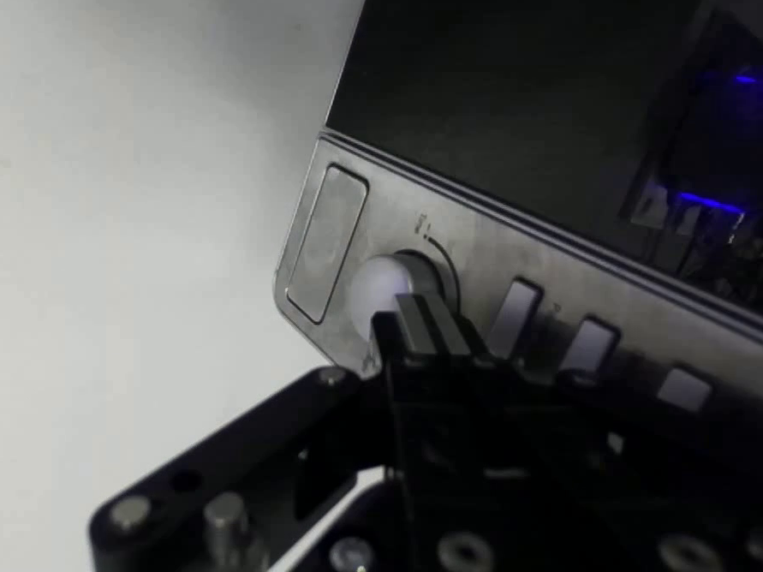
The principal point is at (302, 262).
Estimate where the round knob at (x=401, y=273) is relative to the camera in 3D, returning x, y, z in cm with axes x right, y down, z forward. Answer: (3.1, 0.3, 18.3)
Give me the signed offset of the rectangular button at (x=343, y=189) from the camera along each of the axes x right, y down, z forward, in cm. Answer: (1.6, -2.8, 22.5)
